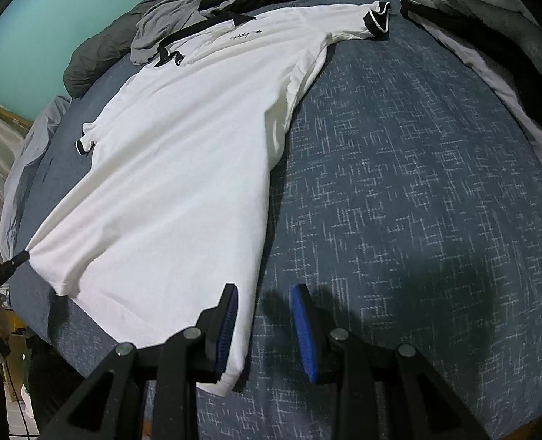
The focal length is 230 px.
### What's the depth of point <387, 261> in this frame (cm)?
12.5 centimetres

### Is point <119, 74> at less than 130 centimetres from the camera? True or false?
true

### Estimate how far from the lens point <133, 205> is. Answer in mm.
228 millimetres

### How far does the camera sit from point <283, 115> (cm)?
20.7 centimetres

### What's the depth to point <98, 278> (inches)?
8.3 inches

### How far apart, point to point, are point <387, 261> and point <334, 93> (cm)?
17.4 centimetres

